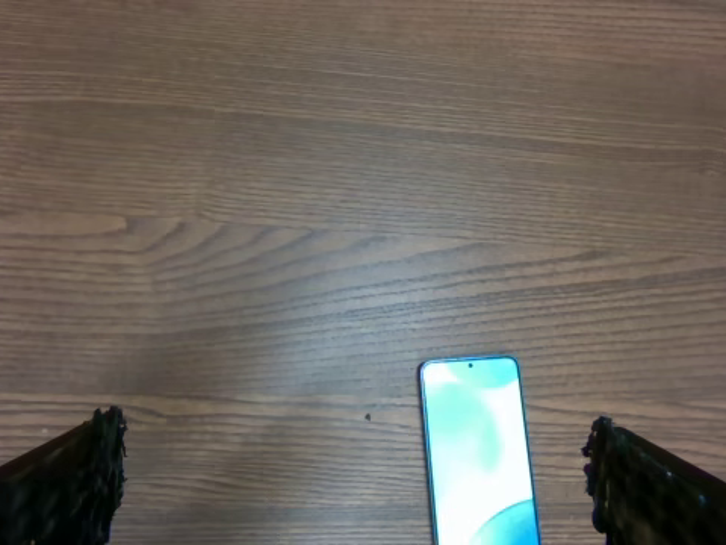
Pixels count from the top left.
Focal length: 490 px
how far left-right is the phone @ (475, 430) relative to the hand
(in mm) Roughly is fine. Tell me briefly.
Looks like 81 mm to the right.

How far does the hand need to go straight ahead to be even with the phone @ (475, 430)? (in mm) Roughly is fine. Tell me briefly.
193 mm more.

